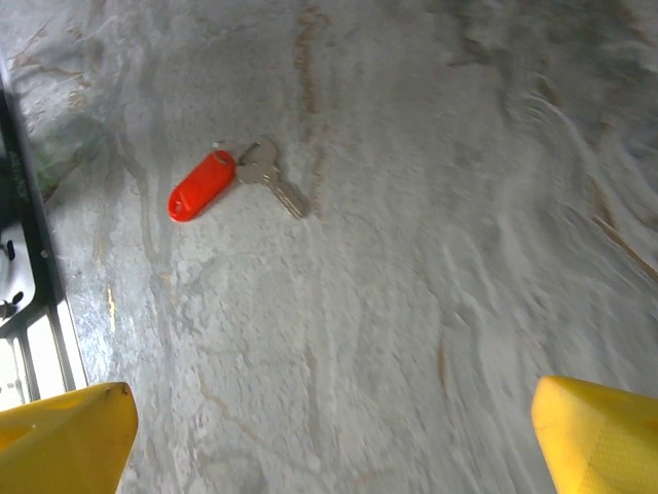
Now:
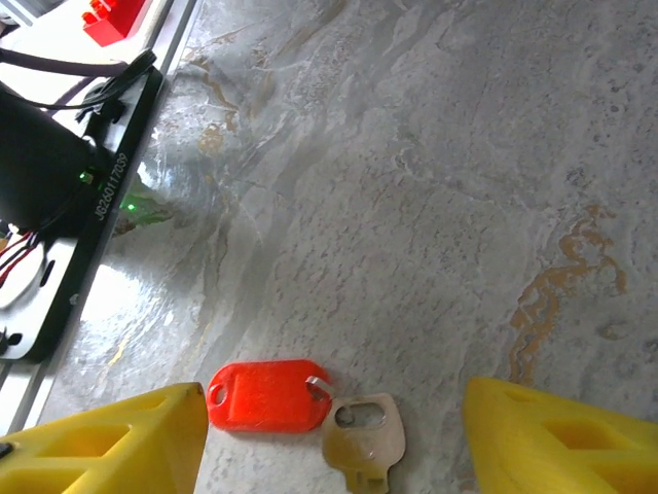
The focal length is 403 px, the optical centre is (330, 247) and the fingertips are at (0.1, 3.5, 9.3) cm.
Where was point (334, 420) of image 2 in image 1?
[240, 165]
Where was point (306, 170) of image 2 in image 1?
[154, 74]
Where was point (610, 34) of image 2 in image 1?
out of view
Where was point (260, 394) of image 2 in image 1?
[198, 186]
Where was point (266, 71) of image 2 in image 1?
[88, 38]
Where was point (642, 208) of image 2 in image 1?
out of view
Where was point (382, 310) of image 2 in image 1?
[236, 107]
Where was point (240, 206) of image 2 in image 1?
[125, 121]
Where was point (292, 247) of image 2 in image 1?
[171, 116]
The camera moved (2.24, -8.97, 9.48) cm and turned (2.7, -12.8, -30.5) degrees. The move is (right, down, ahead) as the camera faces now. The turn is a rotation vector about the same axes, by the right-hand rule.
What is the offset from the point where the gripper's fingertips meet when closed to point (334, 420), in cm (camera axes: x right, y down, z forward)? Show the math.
Match in image 1: (240, 165)
Lens distortion: small
Corrected for the turn = (240, 165) rotated by (-2.7, 12.8, 30.5) degrees = (375, 174)
Parallax in y = 174 - 420 = -246 px
Pixels from centre = 174 - 247 = -73 px
Depth = (focal length × move down - pixels from centre × move ahead) / parallax = (403 × (-8.97) - (-73) × 9.48) / (-246) = (-3614.91 - (-692.04)) / (-246) = -2922.87 / (-246) = 11.9 cm
Right of the camera = (x - centre x) × depth / focal length = (334 - 330) × 11.9 / 403 = 0.1 cm
Down from the camera = (y - centre y) × depth / focal length = (420 - 247) × 11.9 / 403 = 5.1 cm
Offset = (right, down, depth) - fingertips = (0.1, 5.1, 11.9) - (0.1, 3.5, 9.3) = (0.0, 1.6, 2.6) cm
Between the fingers? no
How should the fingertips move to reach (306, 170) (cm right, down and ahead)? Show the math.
Match in image 1: (154, 74)
Lens distortion: small
Corrected for the turn = (154, 74) rotated by (-2.7, 12.8, 30.5) degrees = (349, 64)
Parallax in y = 64 - 170 = -106 px
Pixels from centre = 64 - 247 = -183 px
Depth = (focal length × move down - pixels from centre × move ahead) / parallax = (403 × (-8.97) - (-183) × 9.48) / (-106) = (-3614.91 - (-1734.84)) / (-106) = -1880.07 / (-106) = 17.7 cm
Right of the camera = (x - centre x) × depth / focal length = (306 - 330) × 17.7 / 403 = -1.1 cm
Down from the camera = (y - centre y) × depth / focal length = (170 - 247) × 17.7 / 403 = -3.4 cm
Offset = (right, down, depth) - fingertips = (-1.1, -3.4, 17.7) - (0.1, 3.5, 9.3) = (-1.2, -6.9, 8.4) cm
Between the fingers? no
